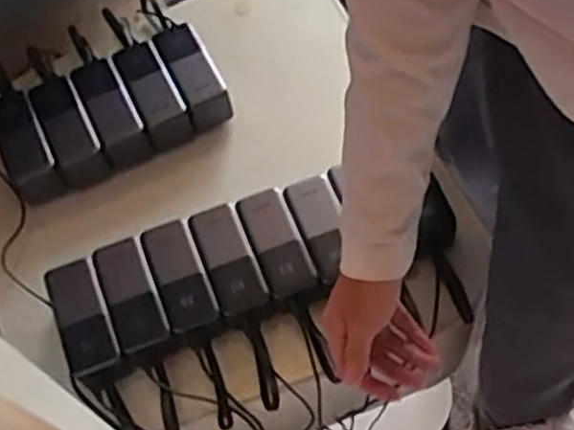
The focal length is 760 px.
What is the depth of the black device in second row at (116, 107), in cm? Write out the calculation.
Opposite edges: (90, 61), (136, 165)
Real size ≈ 13.6 cm
Size in the image = √((136 − 90)² + (165 − 61)²) = 114 px
Distance = focal length × real size ÷ size in the image = 760 × 13.6 ÷ 114 = 90.7 cm
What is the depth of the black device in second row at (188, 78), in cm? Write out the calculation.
Opposite edges: (170, 26), (219, 126)
Real size ≈ 13.6 cm
Size in the image = √((219 − 170)² + (126 − 26)²) = 111 px
Distance = focal length × real size ÷ size in the image = 760 × 13.6 ÷ 111 = 93.1 cm
